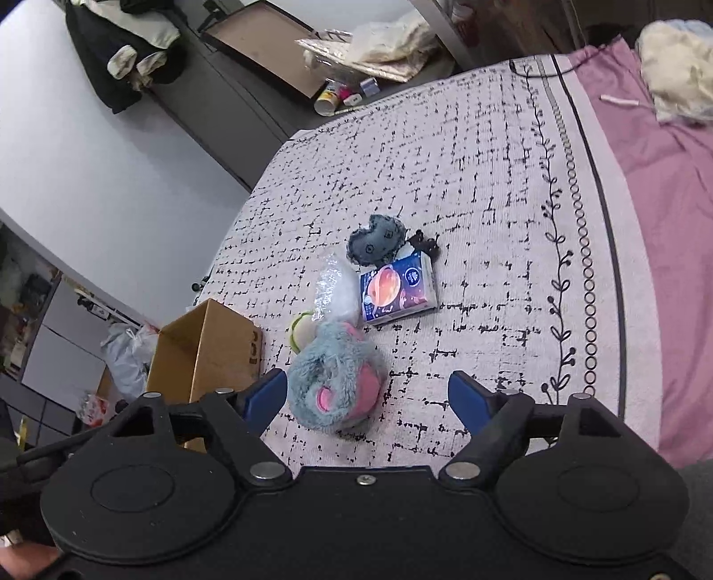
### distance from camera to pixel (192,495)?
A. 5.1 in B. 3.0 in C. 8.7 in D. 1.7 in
D

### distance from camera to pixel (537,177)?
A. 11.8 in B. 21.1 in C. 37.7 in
A

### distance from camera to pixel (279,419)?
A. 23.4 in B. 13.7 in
B

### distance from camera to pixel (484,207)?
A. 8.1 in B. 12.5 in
B

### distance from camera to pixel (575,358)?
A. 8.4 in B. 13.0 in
A

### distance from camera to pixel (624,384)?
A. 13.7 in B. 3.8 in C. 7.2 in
C

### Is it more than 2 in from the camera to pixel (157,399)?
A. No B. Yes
B

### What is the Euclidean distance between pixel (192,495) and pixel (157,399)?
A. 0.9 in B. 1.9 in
B

